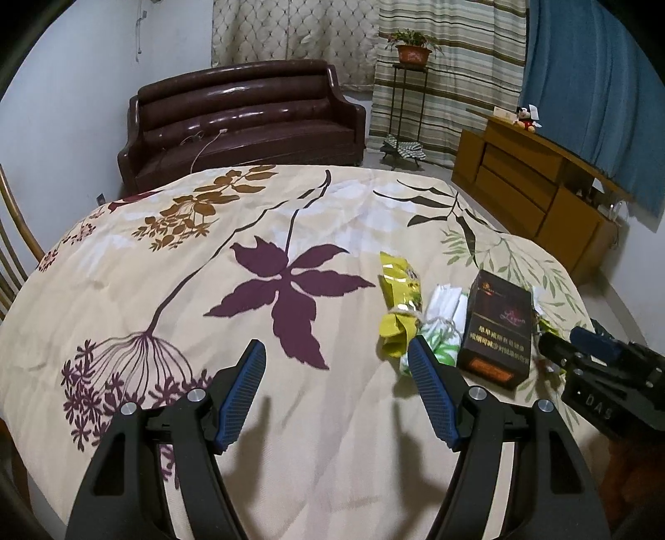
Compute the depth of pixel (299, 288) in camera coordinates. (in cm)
About 19.6 cm.
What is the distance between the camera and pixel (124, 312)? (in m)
Estimated at 0.165 m.
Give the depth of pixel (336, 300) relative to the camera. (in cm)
It's roughly 18.8 cm from the lens.
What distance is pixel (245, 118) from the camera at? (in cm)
Its depth is about 167.8 cm.
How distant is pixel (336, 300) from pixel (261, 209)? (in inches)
Just about 6.1 in.
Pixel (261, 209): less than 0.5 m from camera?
yes
